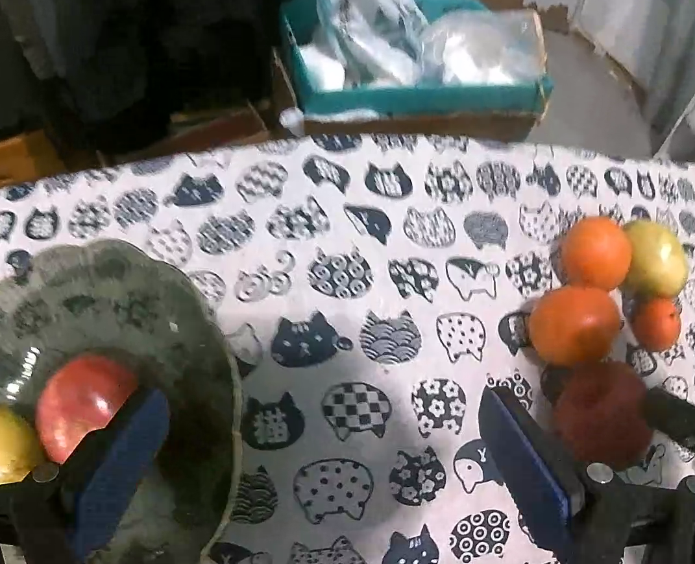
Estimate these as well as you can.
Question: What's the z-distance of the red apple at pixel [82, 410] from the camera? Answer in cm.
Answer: 16.4 centimeters.

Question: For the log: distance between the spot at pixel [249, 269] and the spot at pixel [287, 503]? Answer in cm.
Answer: 14.8 centimeters.

